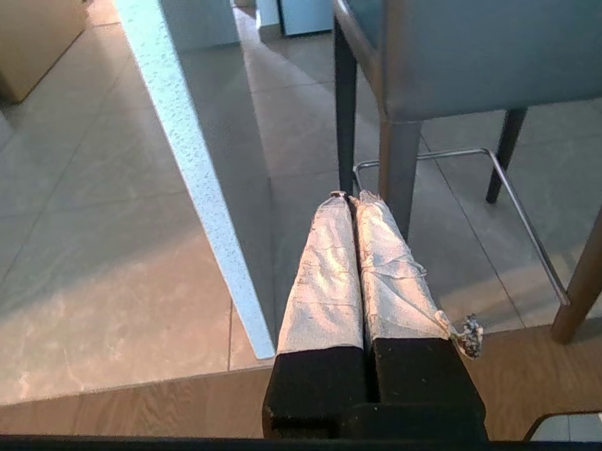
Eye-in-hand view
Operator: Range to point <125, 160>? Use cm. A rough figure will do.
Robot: 144 cm
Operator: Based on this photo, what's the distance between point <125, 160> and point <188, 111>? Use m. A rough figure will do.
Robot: 1.13 m
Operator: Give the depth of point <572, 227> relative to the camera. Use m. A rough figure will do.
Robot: 0.98 m
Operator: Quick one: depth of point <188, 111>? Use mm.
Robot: 434 mm
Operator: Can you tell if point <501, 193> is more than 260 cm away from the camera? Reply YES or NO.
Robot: NO
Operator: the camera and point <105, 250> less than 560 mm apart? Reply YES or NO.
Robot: NO
